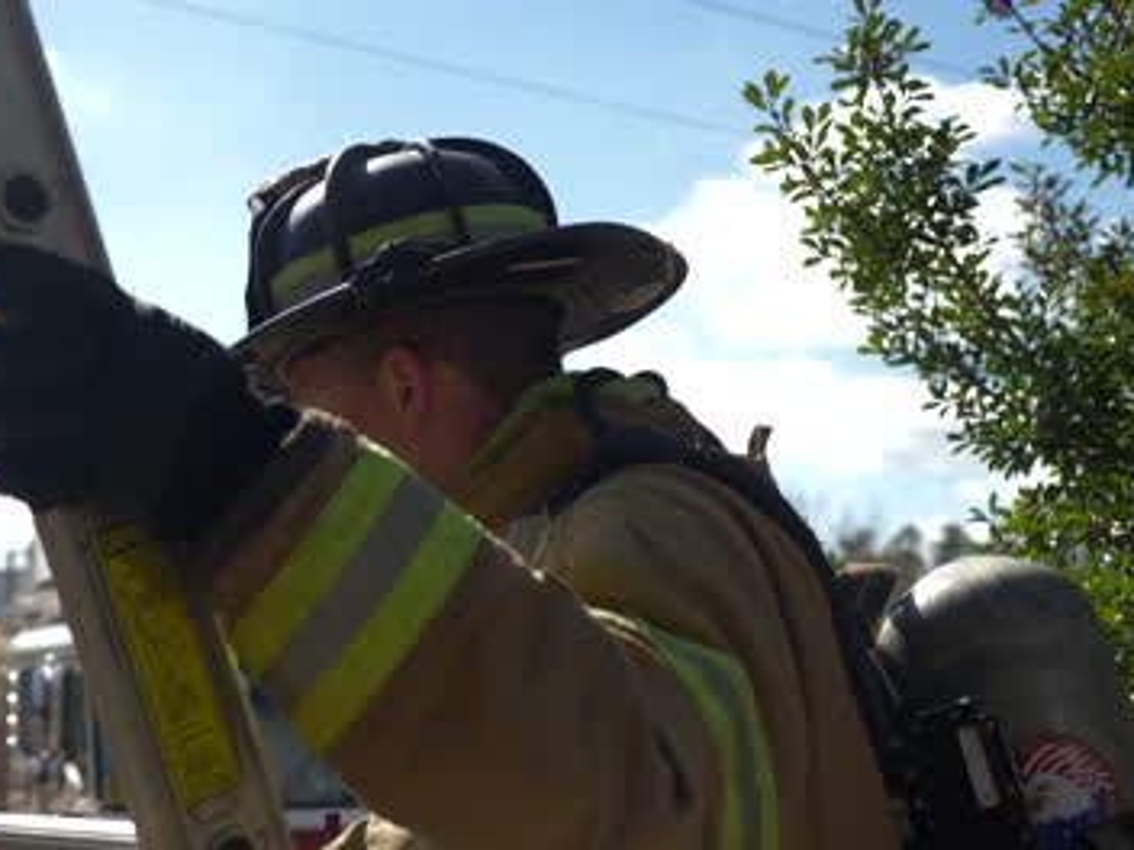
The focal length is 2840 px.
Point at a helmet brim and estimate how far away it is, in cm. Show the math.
Location: (497, 272)
Edge pixels: (236, 342), (684, 259)
Apparent size = √((684 - 236)² + (342 - 259)²) = 456 px
Physical size ≈ 35.8 cm
Depth = focal length · physical size / apparent size = 2840 · 35.8 / 456 = 223.0 cm
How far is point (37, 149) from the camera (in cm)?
172.8
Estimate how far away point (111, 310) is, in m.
1.650
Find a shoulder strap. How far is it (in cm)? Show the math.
Location: (774, 510)
Edge pixels: (584, 375), (897, 697)
Apparent size = √((897 - 584)² + (697 - 375)²) = 449 px
Physical size ≈ 31.9 cm
Depth = focal length · physical size / apparent size = 2840 · 31.9 / 449 = 201.8 cm
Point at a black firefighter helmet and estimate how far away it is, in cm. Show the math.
Location: (433, 246)
Edge pixels: (252, 243), (684, 262)
Apparent size = √((684 - 252)² + (262 - 243)²) = 432 px
Physical size ≈ 33.8 cm
Depth = focal length · physical size / apparent size = 2840 · 33.8 / 432 = 222.2 cm
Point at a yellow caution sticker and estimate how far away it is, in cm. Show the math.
Location: (169, 664)
Edge pixels: (120, 526), (214, 796)
Apparent size = √((214 - 120)² + (796 - 526)²) = 286 px
Physical size ≈ 17.4 cm
Depth = focal length · physical size / apparent size = 2840 · 17.4 / 286 = 172.8 cm
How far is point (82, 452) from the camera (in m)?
1.652
